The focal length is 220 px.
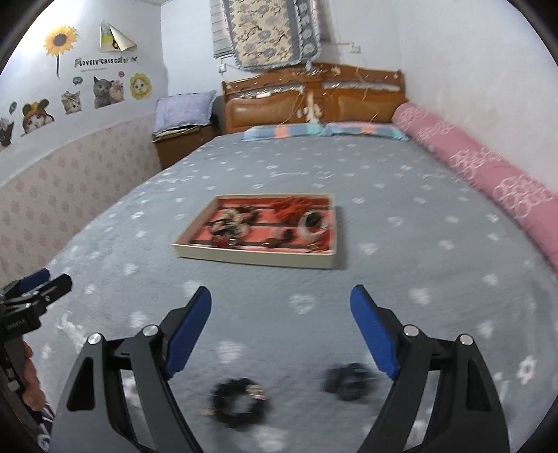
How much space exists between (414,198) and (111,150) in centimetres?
205.0

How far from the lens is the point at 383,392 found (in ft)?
0.576

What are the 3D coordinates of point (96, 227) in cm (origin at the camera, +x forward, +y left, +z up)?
(59.9, 70.4, 0.4)

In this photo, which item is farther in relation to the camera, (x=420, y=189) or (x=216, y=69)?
(x=216, y=69)

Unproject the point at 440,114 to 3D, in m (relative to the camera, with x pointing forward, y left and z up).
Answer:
(1.028, -1.132, 0.806)

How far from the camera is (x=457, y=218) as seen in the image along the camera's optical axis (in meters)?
0.441

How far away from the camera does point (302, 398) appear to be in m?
0.189

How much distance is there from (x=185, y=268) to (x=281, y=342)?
0.253 metres

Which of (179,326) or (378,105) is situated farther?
(378,105)

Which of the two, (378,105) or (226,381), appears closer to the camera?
(226,381)

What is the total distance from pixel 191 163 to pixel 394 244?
44.23 inches

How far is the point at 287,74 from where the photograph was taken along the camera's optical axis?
64.91 inches

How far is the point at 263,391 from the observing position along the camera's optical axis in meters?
0.201

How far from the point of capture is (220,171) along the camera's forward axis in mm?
929

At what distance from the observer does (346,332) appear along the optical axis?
0.264 metres

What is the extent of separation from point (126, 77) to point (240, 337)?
7.563 feet

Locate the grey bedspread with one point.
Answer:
[400,223]

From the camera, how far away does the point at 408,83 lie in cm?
138.0

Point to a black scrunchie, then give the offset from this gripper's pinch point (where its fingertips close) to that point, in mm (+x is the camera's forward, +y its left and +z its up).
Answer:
[239,400], offset (60, 49, -165)
